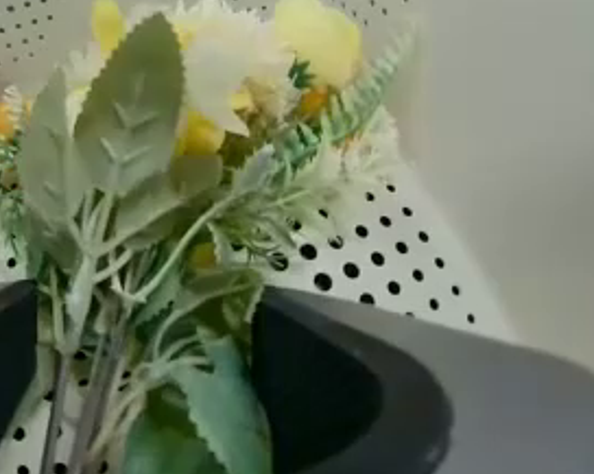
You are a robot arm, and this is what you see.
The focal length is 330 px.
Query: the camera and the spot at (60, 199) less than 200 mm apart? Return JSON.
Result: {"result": true}
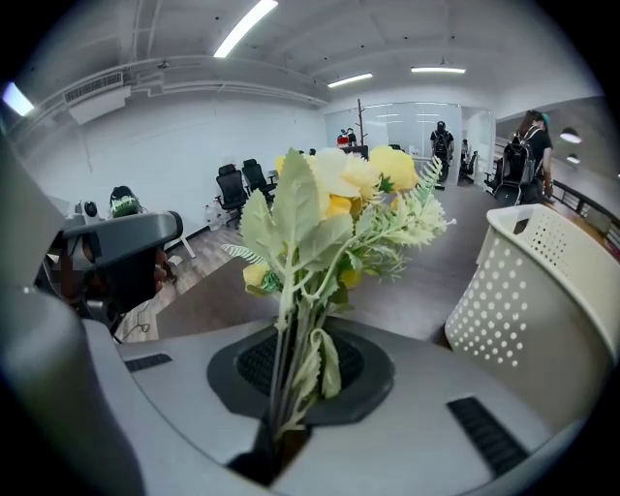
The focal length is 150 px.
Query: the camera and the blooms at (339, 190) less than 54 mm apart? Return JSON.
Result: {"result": false}
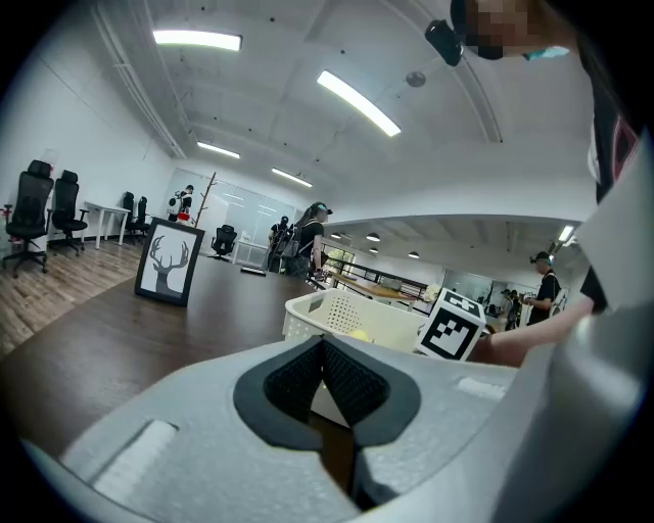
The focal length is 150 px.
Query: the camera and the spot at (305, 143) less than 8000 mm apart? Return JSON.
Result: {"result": true}
